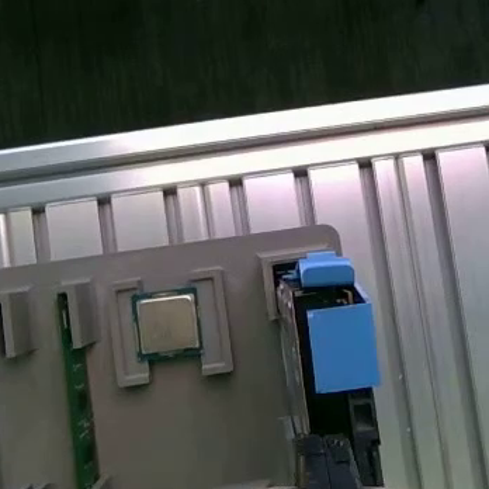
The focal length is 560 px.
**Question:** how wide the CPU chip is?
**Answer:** 33mm

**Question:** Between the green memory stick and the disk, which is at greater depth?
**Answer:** the green memory stick

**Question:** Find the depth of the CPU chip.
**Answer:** 307mm

